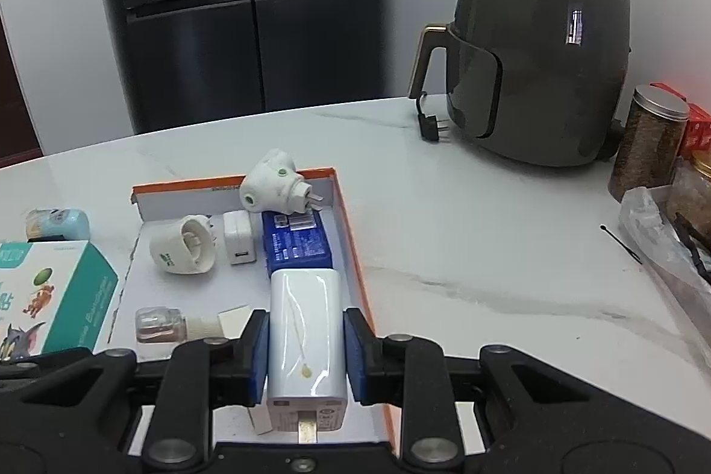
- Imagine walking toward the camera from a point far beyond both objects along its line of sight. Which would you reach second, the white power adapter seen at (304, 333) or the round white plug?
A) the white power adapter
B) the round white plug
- A
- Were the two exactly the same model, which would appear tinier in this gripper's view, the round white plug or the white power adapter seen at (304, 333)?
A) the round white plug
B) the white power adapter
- A
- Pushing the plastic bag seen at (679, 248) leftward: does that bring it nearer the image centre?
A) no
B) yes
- B
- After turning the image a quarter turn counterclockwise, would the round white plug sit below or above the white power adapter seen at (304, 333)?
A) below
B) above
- A
